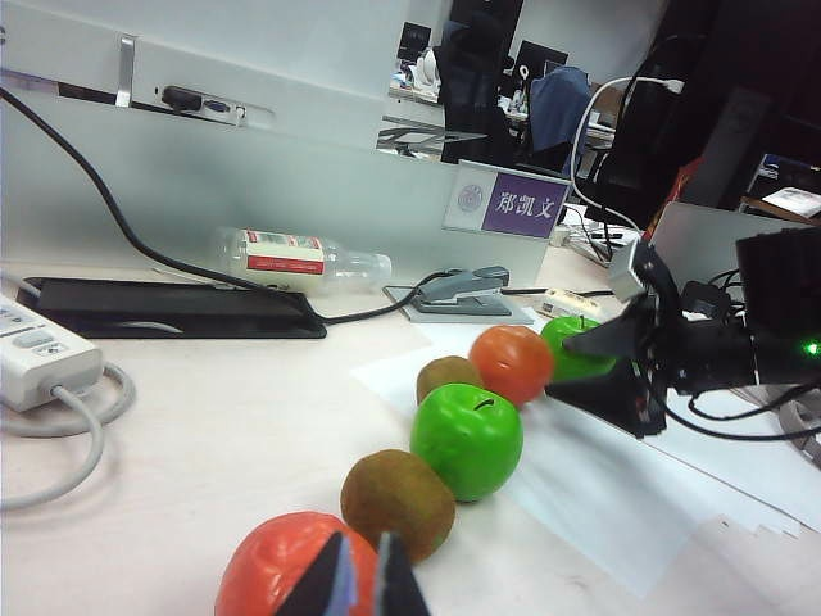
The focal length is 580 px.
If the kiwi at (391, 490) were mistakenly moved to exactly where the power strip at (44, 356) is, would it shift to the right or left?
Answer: Left
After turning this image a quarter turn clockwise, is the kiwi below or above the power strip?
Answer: Below
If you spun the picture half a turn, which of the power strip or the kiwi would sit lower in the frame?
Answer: The power strip
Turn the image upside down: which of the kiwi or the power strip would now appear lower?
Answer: The power strip
